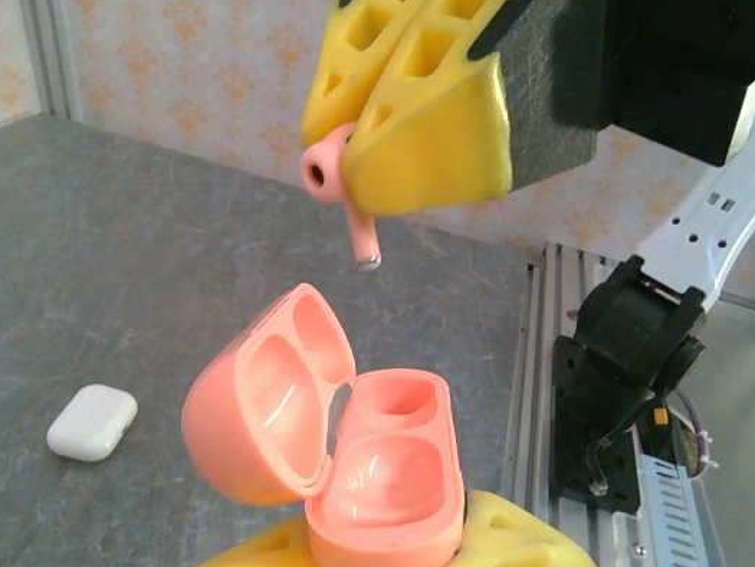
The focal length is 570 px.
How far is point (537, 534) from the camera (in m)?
0.076
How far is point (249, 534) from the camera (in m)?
0.366
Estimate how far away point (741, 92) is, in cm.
12.5
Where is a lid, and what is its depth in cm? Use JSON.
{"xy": [286, 357], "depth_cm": 9.0}
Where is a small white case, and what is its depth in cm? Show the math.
Location: (88, 429)
Endpoints: (69, 457), (115, 389)
Apparent span = √((115 - 69)² + (457 - 389)²) = 82 px
Actual span ≈ 5.6 cm
Distance = focal length · actual span / apparent span = 570 · 5.6 / 82 = 38.9 cm
